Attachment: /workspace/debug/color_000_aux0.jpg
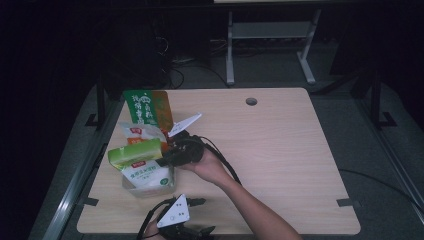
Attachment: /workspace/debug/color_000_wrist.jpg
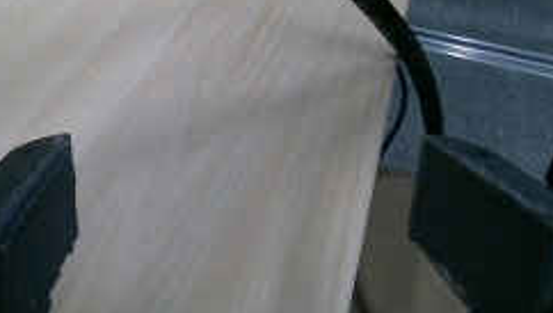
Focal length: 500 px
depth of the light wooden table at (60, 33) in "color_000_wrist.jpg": 23.0 cm
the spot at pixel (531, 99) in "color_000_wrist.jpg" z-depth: 112.5 cm
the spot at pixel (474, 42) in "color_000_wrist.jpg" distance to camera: 123.5 cm
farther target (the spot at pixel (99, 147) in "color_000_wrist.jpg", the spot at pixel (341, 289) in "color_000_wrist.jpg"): the spot at pixel (99, 147) in "color_000_wrist.jpg"
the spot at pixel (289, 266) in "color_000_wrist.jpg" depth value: 16.5 cm
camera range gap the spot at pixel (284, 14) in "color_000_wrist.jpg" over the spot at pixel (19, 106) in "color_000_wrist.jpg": 6.4 cm
